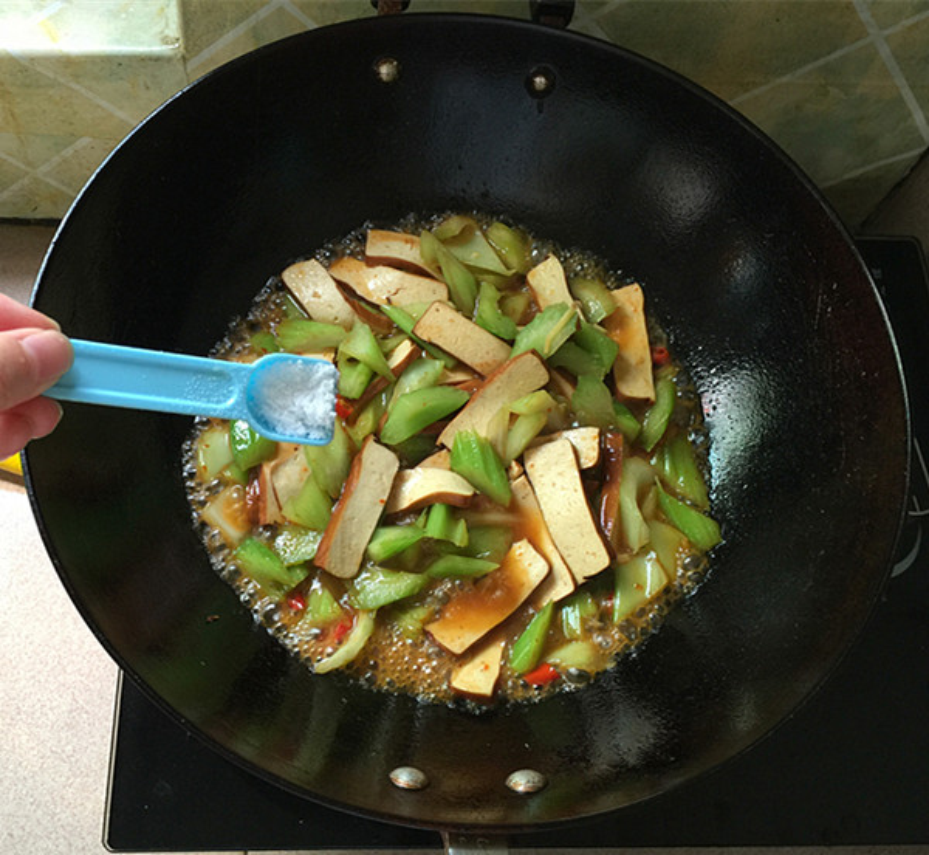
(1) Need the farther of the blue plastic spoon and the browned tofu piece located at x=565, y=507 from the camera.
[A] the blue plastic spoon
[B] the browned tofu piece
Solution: [B]
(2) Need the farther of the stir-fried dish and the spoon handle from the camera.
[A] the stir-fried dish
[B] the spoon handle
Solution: [A]
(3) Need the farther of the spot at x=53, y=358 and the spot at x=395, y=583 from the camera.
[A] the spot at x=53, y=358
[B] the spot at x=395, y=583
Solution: [B]
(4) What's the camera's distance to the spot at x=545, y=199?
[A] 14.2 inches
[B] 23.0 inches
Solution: [B]
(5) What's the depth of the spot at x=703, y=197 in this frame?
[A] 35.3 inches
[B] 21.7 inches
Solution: [B]
